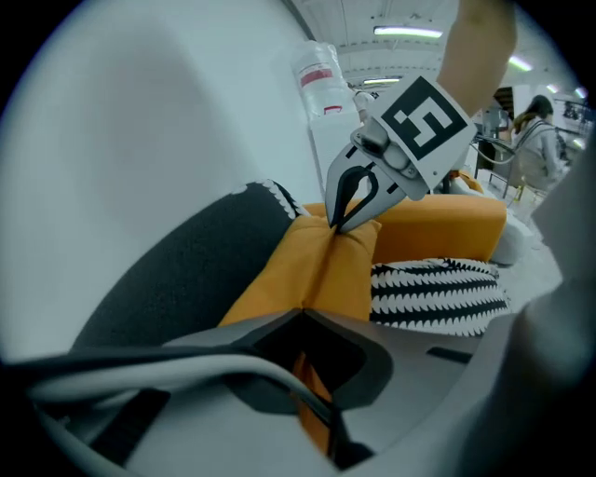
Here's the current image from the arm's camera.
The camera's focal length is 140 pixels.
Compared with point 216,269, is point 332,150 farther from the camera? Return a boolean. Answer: True
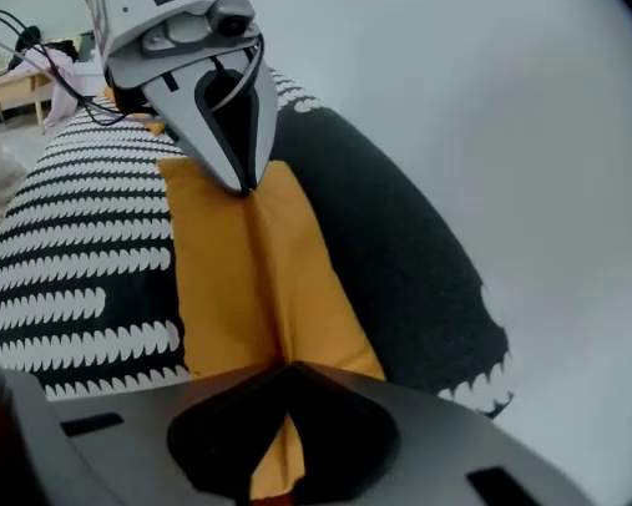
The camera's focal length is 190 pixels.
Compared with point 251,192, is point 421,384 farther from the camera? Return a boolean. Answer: True
